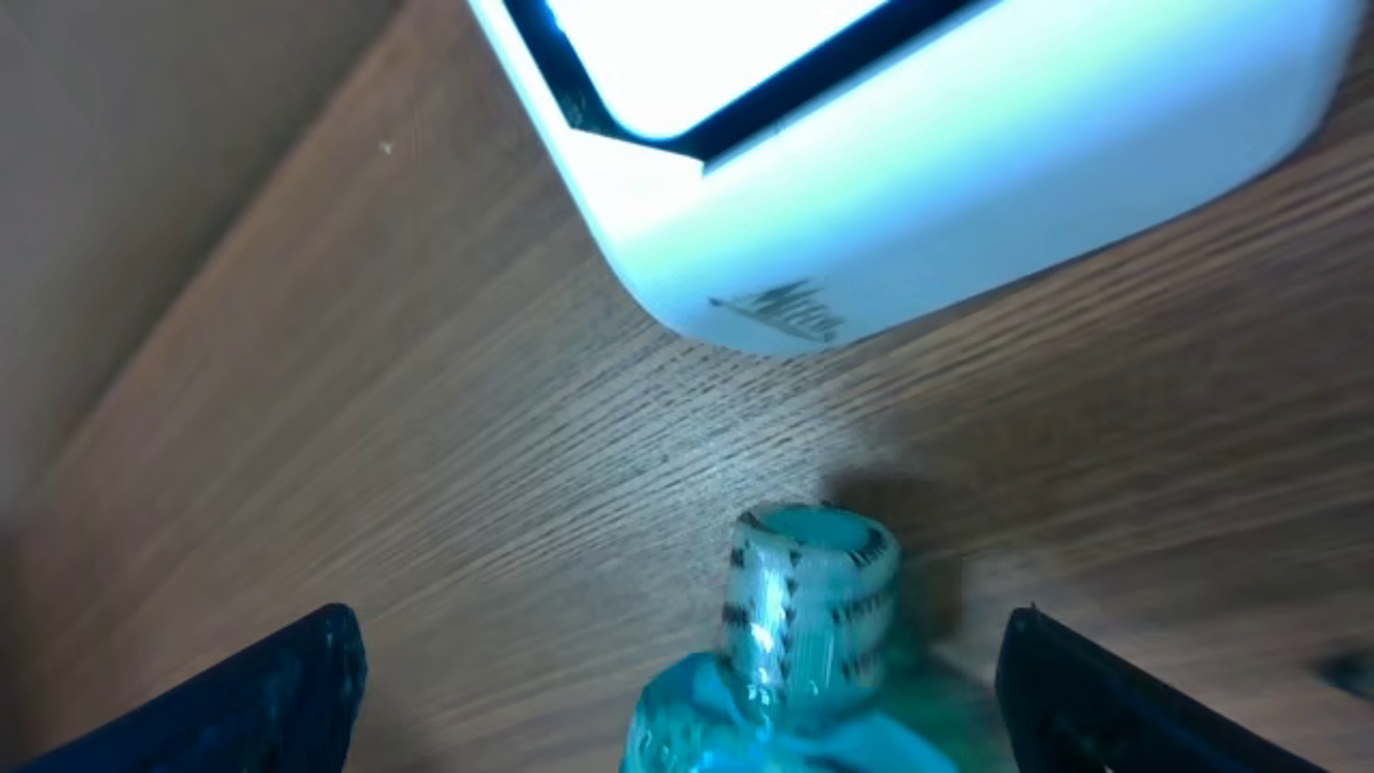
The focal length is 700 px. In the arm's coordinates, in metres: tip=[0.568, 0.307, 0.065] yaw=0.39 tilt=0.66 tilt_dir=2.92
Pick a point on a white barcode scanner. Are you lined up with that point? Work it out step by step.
White barcode scanner: at (838, 159)
Going straight down, the gripper lands at: (787, 569)
Offset right in the picture ≈ 0.018 m
Offset up in the picture ≈ 0.063 m
Picture right, in the arm's axes = (cos(yaw), sin(yaw)) = (cos(0.39), sin(0.39)) = (0.925, 0.380)
Picture up, in the arm's axes = (-sin(yaw), cos(yaw)) = (-0.380, 0.925)
Move = offset right × picture right + offset up × picture up = 0.018 × (0.925, 0.380) + 0.063 × (-0.380, 0.925) = (-0.007, 0.065) m
Target = tip + move = (0.568, 0.307) + (-0.007, 0.065) = (0.561, 0.372) m
Distance to move = √((-0.007)² + 0.065²) = 0.065 m
Lined up (within 0.02 m)? 0.065 ≥ 0.02, so no
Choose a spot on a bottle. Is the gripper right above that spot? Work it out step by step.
Bottle: at (765, 705)
Going straight down, the gripper lands at: (787, 569)
Offset right in the picture ≈ -0.003 m
Offset up in the picture ≈ -0.027 m
Picture right, in the arm's axes = (cos(yaw), sin(yaw)) = (cos(0.39), sin(0.39)) = (0.925, 0.380)
Picture up, in the arm's axes = (-sin(yaw), cos(yaw)) = (-0.380, 0.925)
Move = offset right × picture right + offset up × picture up = -0.003 × (0.925, 0.380) + (-0.027) × (-0.380, 0.925) = (0.007, -0.026) m
Target = tip + move = (0.568, 0.307) + (0.007, -0.026) = (0.575, 0.281) m
Distance to move = √(0.007² + (-0.026)²) = 0.027 m
Lined up (within 0.02 m)? 0.027 ≥ 0.02, so no
